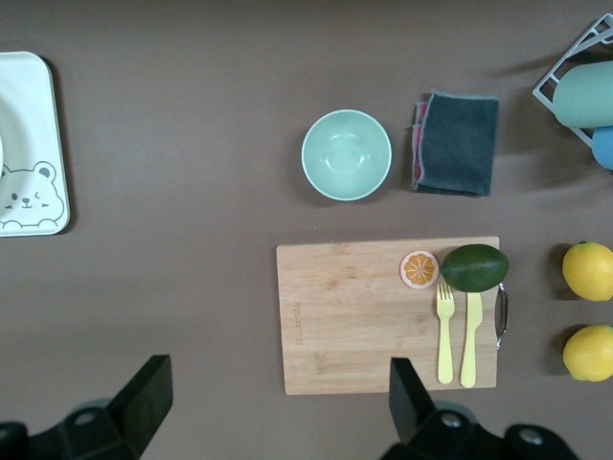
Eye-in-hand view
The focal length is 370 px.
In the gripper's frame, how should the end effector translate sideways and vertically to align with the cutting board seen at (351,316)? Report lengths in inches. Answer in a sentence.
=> It's 3.2 in to the right and 4.6 in down in the gripper's frame.
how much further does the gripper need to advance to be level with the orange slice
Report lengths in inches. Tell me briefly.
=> About 15.1 in, forward only.
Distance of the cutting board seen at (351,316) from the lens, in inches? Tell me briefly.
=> 22.4 in or so.
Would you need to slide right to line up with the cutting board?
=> yes
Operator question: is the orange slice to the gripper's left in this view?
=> no
